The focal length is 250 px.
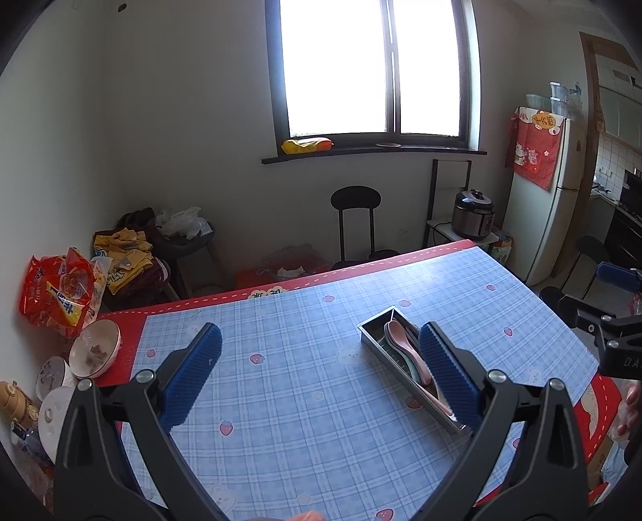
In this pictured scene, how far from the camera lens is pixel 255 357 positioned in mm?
453

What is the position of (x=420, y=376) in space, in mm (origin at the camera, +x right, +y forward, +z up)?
(175, 374, -209)

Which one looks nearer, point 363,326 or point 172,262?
point 363,326

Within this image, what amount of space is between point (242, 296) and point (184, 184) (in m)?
0.81

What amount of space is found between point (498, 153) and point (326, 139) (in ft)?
4.73

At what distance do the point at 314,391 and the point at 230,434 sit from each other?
0.551 ft

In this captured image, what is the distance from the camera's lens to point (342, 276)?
65.9 cm

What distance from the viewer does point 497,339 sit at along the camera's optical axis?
42.3 cm

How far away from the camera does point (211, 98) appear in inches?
35.50

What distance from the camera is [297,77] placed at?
1.05 meters

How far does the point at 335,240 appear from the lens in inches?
57.49

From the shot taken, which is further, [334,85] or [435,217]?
[435,217]

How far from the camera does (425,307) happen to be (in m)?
0.54

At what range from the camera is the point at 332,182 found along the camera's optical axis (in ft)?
4.20

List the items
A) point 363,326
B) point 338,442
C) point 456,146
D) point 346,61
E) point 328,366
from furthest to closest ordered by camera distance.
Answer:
point 456,146, point 346,61, point 363,326, point 328,366, point 338,442

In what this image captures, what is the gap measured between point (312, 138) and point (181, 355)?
128.5 centimetres

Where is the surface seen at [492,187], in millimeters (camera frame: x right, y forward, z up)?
(1403, 1617, 576)

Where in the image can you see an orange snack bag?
[60,297]
